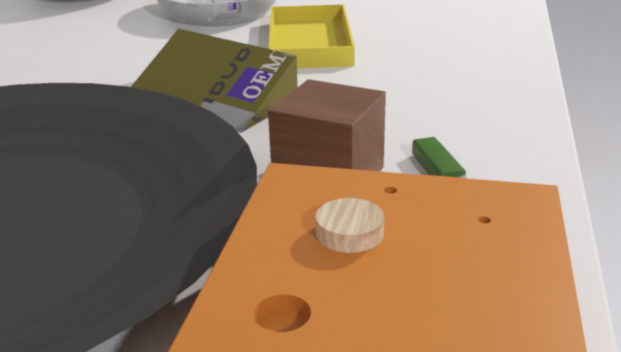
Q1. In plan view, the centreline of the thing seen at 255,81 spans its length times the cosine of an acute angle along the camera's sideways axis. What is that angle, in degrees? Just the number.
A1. 36

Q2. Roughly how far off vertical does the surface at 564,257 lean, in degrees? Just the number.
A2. 89

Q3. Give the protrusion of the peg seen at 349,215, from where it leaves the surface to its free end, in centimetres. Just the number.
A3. 0.7

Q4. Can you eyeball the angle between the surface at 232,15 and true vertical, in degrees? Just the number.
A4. 33

